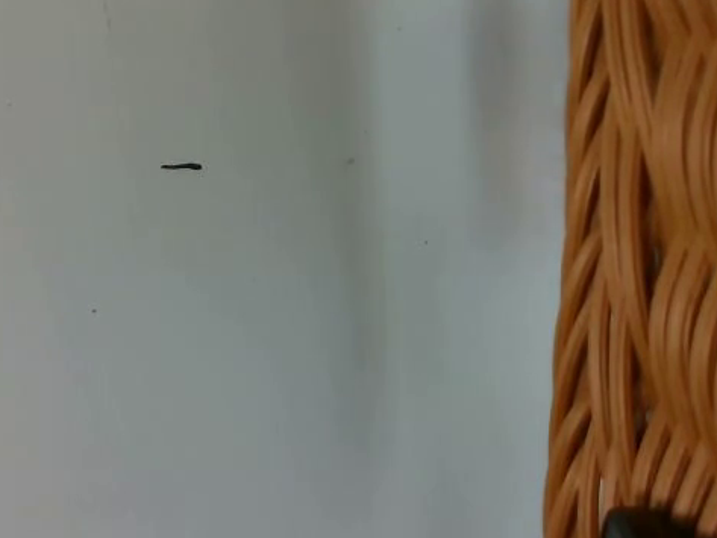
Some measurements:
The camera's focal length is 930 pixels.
How much distance lies between the surface at (76, 8) and the surface at (300, 23), point to point? Round it. Say it as you would aloud.
eight centimetres

What depth would a depth sensor at the camera report for the surface at (76, 8)? Round it. Say it as you would aloud.
thirty centimetres

Next, the distance between the surface at (187, 153) and the surface at (53, 314). Round it. Say it as you would aloud.
seven centimetres

What's the depth of the surface at (103, 522) in this frame? Round it. Say it as you would aloud.
thirty centimetres

